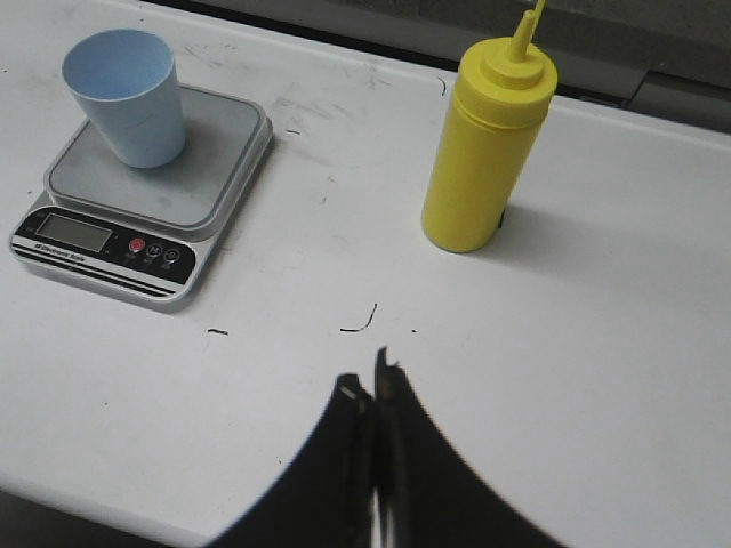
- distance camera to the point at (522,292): 456 mm
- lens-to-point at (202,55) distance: 584 mm
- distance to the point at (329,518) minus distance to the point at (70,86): -319 mm
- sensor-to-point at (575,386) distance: 416 mm
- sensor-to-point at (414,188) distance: 508 mm
